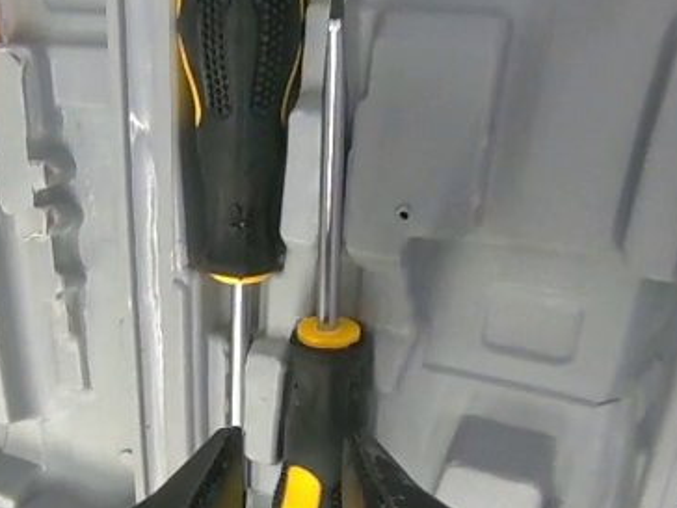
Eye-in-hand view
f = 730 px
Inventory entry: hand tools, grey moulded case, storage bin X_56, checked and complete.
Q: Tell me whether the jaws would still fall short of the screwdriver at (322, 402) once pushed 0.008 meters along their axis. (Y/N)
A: Y
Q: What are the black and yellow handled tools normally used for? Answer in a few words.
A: Turning screws
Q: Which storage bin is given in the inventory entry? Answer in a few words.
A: Storage bin X_56
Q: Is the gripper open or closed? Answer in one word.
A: Open
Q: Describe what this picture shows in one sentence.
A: Two black and yellow screwdrivers lie in a grey moulded plastic tray, pointing in opposite directions, with the tips of a dark gripper at the bottom edge.
